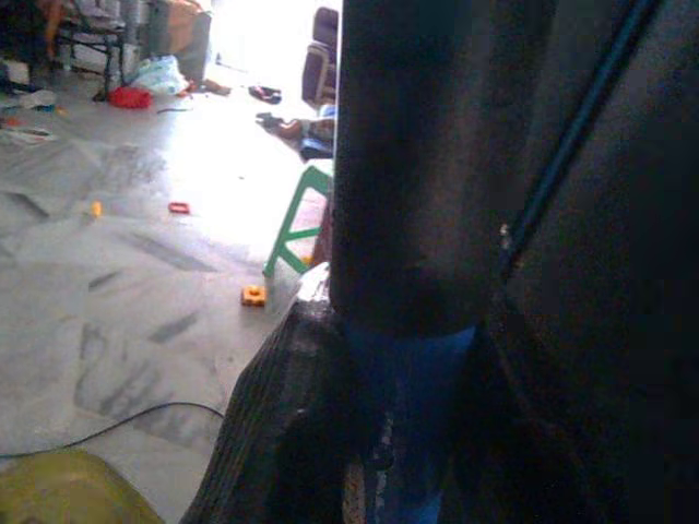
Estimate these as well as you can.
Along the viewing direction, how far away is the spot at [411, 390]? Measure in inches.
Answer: 2.6 in.
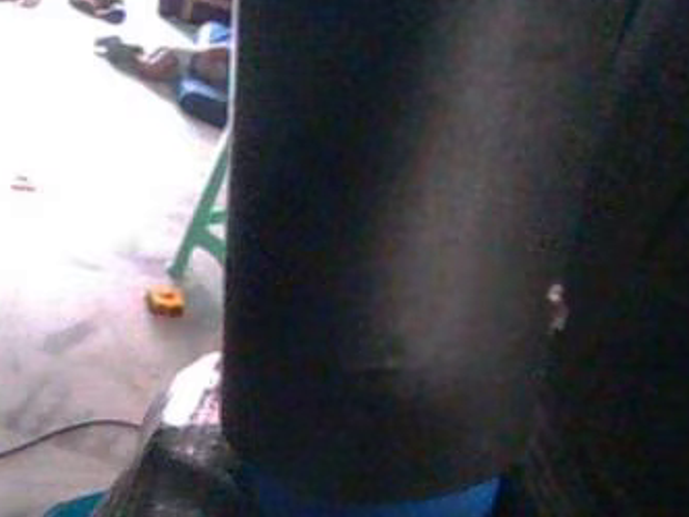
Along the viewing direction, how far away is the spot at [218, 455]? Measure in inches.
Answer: 2.6 in.
